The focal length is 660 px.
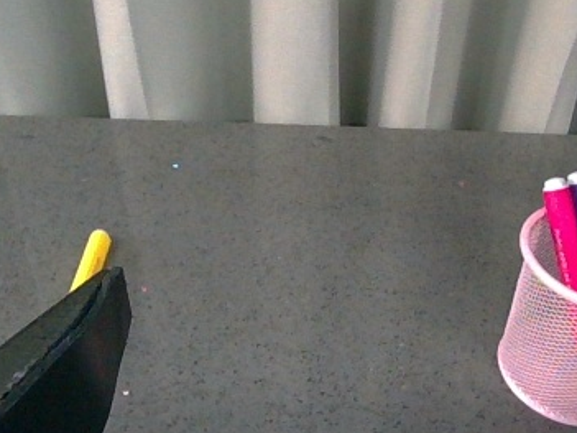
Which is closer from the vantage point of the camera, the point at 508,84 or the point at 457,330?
the point at 457,330

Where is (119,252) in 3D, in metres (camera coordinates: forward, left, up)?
(0.495, 0.124, -0.026)

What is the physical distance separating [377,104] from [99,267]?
32.6 centimetres

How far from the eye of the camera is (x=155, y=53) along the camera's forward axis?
0.612m

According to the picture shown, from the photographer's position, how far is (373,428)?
0.375 m

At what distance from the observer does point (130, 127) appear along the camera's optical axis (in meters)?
0.648

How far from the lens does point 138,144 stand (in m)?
0.625

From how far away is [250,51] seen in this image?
645mm

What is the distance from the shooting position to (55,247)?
500 mm

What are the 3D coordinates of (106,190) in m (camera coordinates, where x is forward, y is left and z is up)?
(0.560, 0.152, 0.023)

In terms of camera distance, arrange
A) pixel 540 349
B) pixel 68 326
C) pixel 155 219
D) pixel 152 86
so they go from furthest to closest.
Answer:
1. pixel 152 86
2. pixel 155 219
3. pixel 540 349
4. pixel 68 326

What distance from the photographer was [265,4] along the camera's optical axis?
0.586m

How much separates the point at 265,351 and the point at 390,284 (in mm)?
106

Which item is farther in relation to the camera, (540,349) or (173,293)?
(173,293)

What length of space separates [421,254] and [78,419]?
427 millimetres

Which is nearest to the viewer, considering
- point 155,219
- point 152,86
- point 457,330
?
point 457,330

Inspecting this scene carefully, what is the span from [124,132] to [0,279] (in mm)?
214

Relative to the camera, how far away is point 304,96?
0.635 metres

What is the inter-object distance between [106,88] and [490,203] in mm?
379

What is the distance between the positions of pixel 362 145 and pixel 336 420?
1.018 ft

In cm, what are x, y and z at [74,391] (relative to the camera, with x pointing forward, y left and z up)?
(8.7, 2.7, -2.2)

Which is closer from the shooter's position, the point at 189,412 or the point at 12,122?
the point at 189,412

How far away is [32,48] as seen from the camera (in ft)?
2.056
